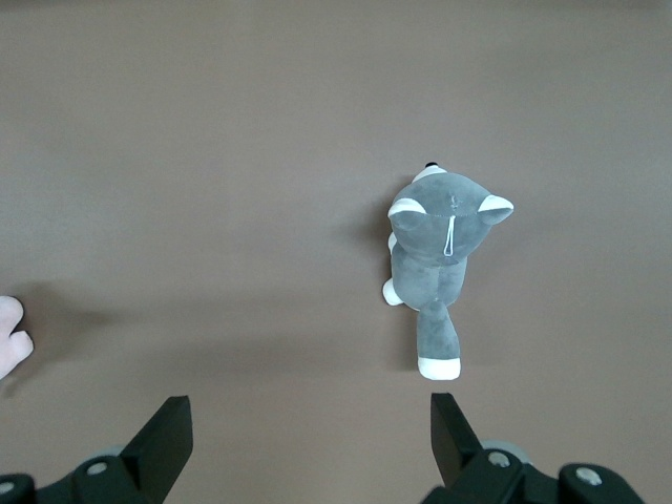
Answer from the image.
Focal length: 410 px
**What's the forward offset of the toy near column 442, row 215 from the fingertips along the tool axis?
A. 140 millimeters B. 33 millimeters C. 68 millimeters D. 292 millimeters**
D

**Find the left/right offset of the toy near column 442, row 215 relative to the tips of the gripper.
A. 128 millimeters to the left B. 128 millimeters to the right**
B

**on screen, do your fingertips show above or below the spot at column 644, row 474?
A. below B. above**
B

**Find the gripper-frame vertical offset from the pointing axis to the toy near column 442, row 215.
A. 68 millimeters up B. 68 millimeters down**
A

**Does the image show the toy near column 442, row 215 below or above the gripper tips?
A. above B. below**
A

